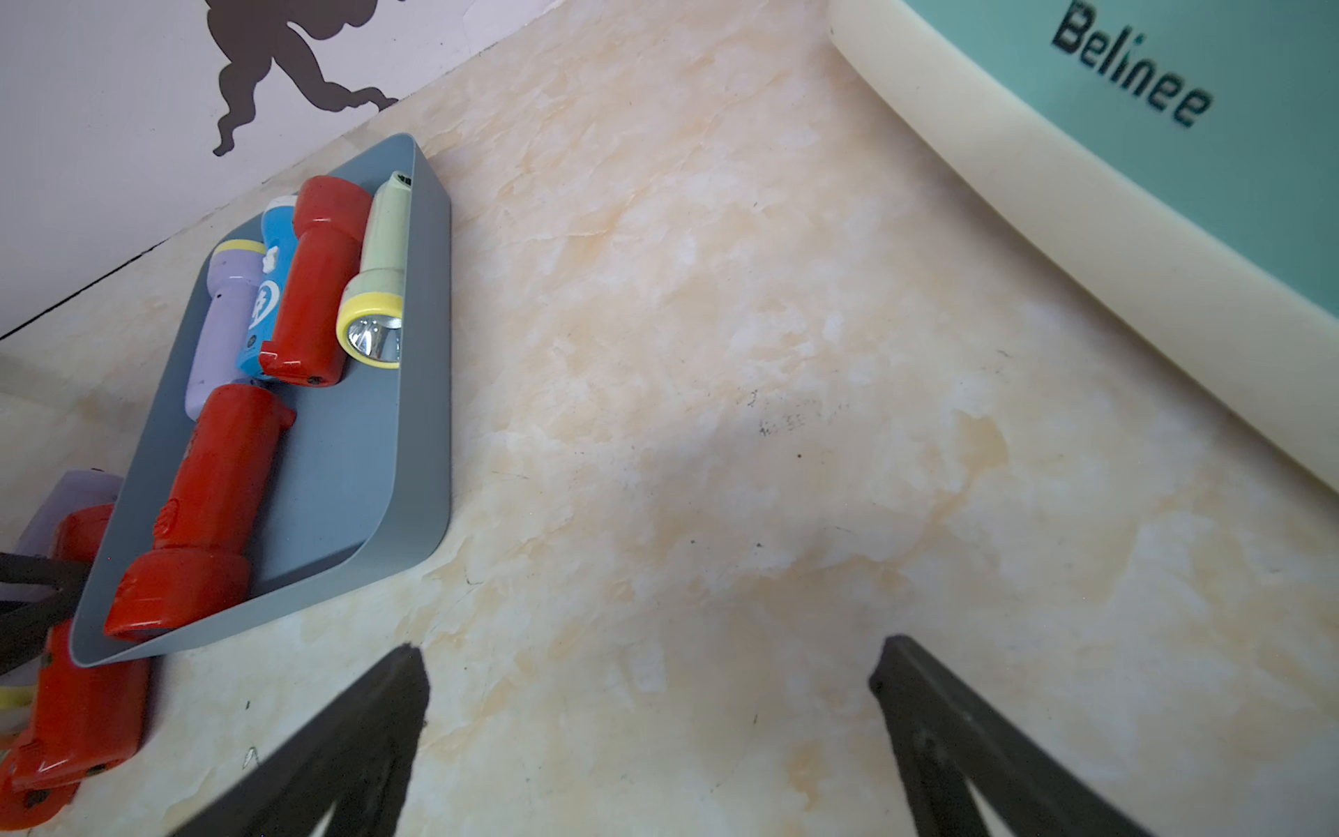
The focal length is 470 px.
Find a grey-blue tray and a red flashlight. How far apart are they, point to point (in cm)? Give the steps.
Grey-blue tray: pixel (356, 513), depth: about 24.6 cm
Red flashlight: pixel (300, 356), depth: about 26.8 cm
Gap in the image plane: about 9.2 cm
Depth gap = 26.8 - 24.6 = 2.2 cm
Total distance = sqrt(gap in the image plane^2 + depth gap^2) = sqrt(9.2^2 + 2.2^2) = 9.5 cm
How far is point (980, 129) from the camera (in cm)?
16.0
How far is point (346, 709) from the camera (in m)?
0.077
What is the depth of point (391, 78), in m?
0.454
